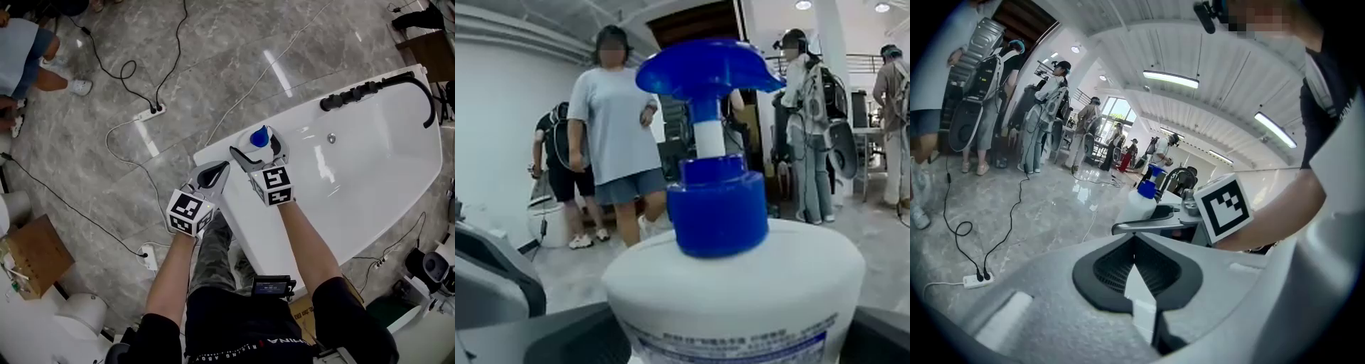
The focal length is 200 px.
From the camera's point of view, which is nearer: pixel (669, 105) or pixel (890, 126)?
Pixel (890, 126) is closest.
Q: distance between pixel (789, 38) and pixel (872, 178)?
Looks like 2.54 metres.
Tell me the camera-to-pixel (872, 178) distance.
The depth is 2.34 metres.
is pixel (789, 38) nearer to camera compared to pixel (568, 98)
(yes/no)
yes
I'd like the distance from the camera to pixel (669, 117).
2.85 metres, roughly.
